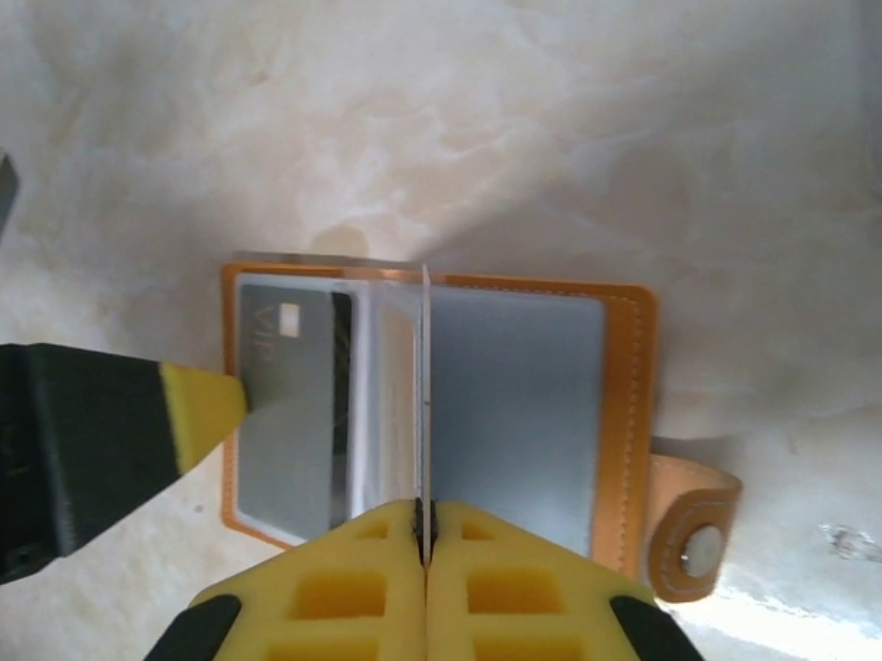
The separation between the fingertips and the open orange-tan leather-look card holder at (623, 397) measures 70 mm.
